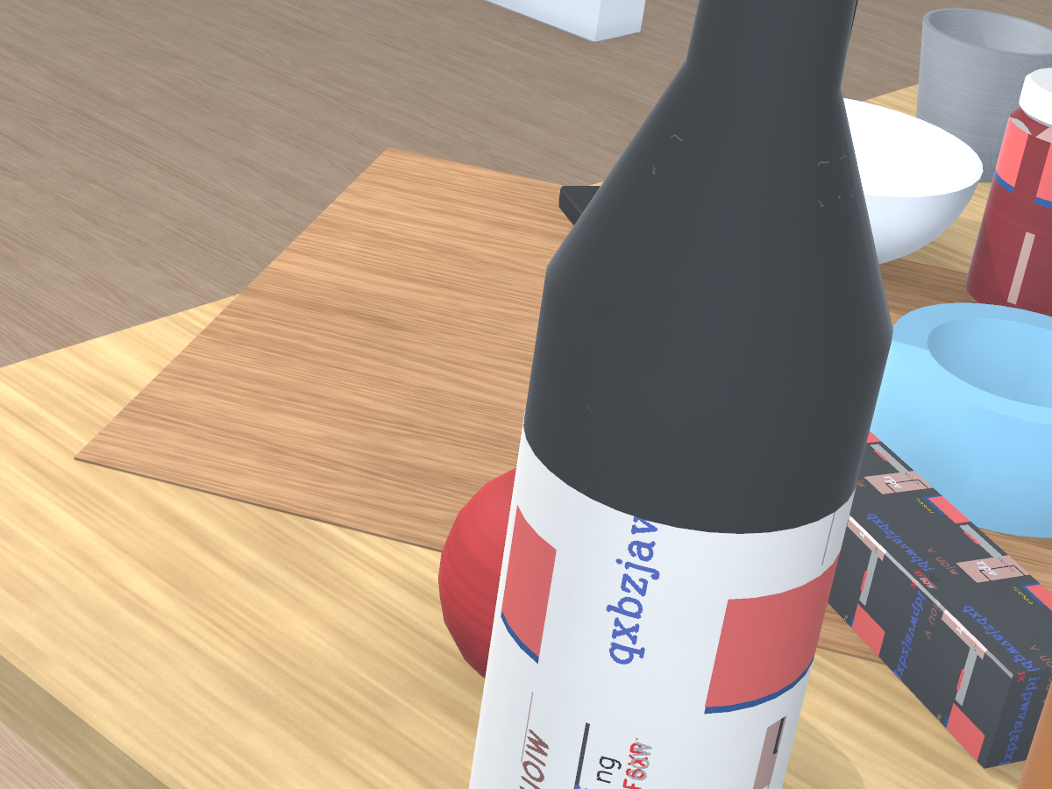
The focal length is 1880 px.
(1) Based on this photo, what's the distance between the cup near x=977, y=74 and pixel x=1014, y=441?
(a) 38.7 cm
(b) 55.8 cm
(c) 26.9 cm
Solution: a
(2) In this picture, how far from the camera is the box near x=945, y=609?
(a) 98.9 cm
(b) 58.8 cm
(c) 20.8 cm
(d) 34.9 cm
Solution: b
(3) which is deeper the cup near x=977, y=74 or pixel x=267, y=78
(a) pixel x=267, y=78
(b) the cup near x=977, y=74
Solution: a
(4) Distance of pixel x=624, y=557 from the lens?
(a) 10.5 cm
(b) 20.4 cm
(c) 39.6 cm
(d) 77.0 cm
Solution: c
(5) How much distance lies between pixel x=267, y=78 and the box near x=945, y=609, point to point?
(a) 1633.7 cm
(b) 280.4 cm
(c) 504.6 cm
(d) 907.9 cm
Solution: b
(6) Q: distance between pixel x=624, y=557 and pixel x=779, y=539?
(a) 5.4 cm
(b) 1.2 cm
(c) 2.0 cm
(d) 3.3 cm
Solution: d
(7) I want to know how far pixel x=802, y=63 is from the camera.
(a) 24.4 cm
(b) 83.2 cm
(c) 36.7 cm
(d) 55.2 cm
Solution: c
